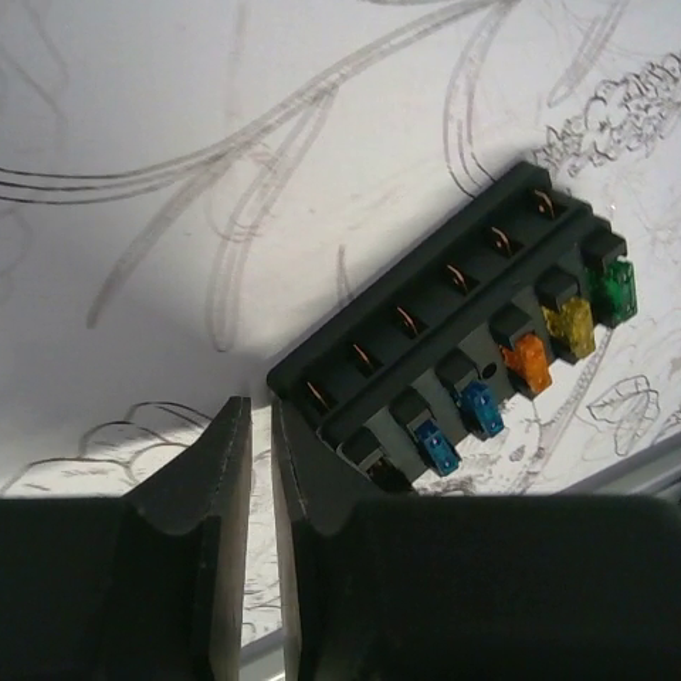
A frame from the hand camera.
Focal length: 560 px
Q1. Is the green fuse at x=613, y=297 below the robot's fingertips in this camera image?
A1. No

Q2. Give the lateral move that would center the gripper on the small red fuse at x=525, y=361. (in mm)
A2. Right: 72 mm

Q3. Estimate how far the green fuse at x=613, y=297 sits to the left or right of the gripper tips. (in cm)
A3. Right: 9.7 cm

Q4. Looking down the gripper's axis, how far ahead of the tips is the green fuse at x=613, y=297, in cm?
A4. 1.9 cm

